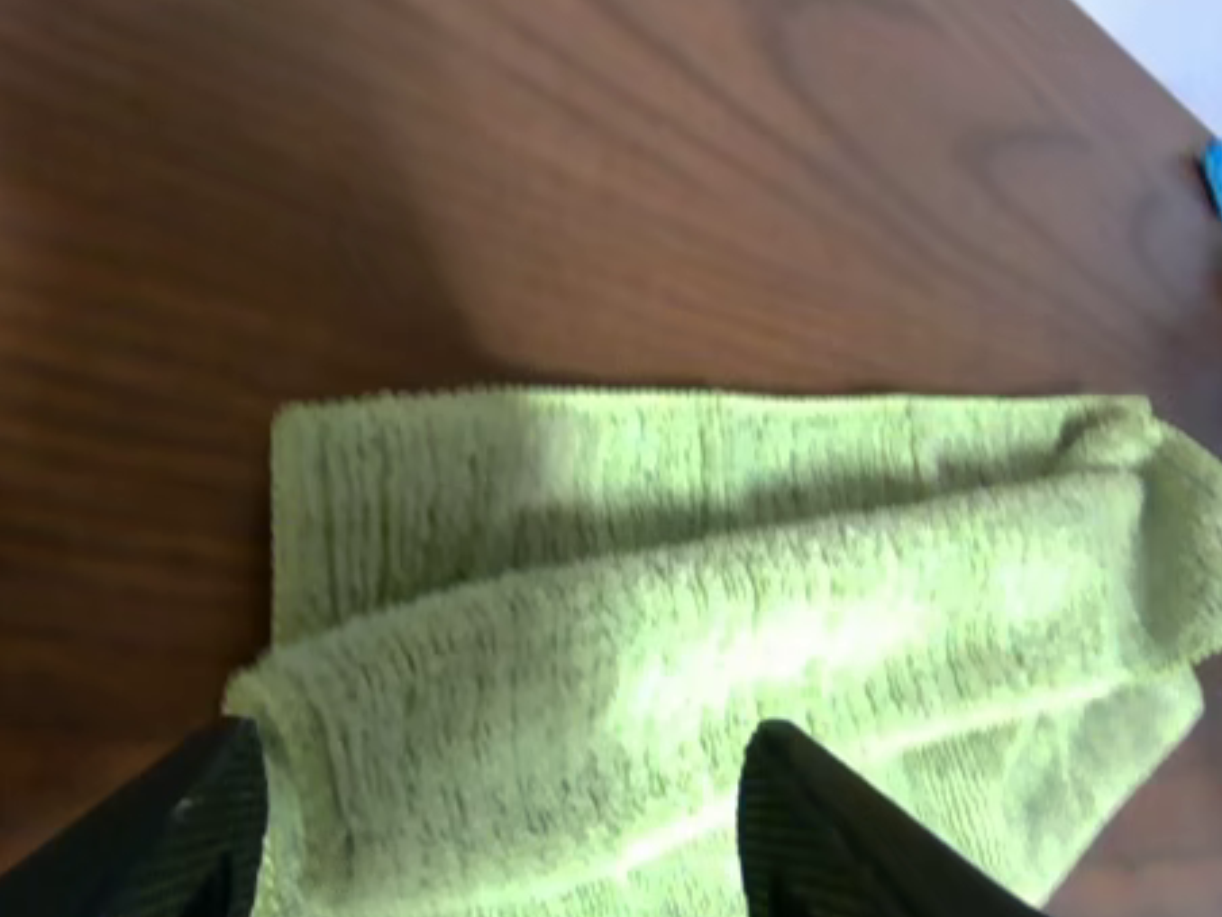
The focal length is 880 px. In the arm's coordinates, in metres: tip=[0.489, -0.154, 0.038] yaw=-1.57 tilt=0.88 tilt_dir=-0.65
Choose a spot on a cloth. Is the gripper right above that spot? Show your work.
Cloth: at (598, 574)
Going straight down, the gripper lands at: (372, 738)
Offset right in the image ≈ 0.041 m
Offset up in the image ≈ 0.023 m
Image right, in the arm's axes = (cos(yaw), sin(yaw)) = (cos(-1.57), sin(-1.57)) = (0.001, -1.000)
Image up, in the arm's axes = (-sin(yaw), cos(yaw)) = (1.000, 0.001)
Move = offset right * image right + offset up * image up = 0.041 * (0.001, -1.000) + 0.023 * (1.000, 0.001) = (0.023, -0.041) m
Goal = tip + move = (0.489, -0.154) + (0.023, -0.041) = (0.512, -0.195) m
Length of the move = sqrt(0.023^2 + (-0.041)^2) = 0.047 m
Lined up (within 0.02 m)? 0.047 >= 0.02, so no
